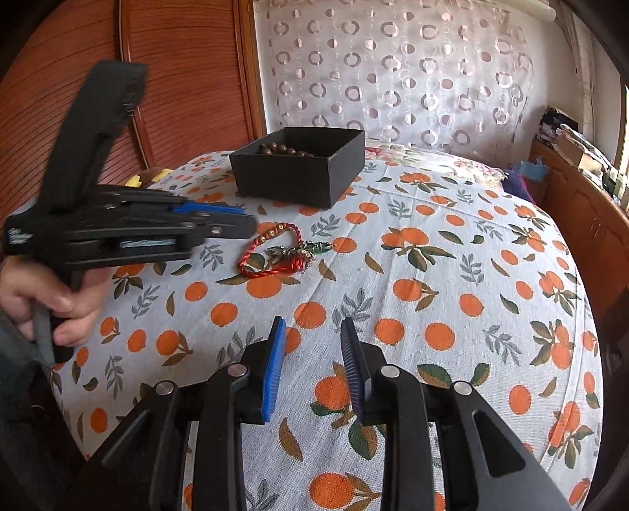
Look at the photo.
front-most of the circle-patterned curtain at (393, 71), the bedspread at (433, 275): The bedspread.
larger camera distance the point at (471, 299) or the point at (482, 156): The point at (482, 156).
the bedspread at (433, 275) to the circle-patterned curtain at (393, 71) dist: 2.04 metres.
distant one of the point at (395, 109), the point at (252, 123): The point at (395, 109).
the point at (387, 118) depth: 1.71 metres.
distance from the point at (482, 156) to the point at (387, 118): 0.89 metres.
shallower of the point at (191, 103) and the point at (292, 59): The point at (191, 103).
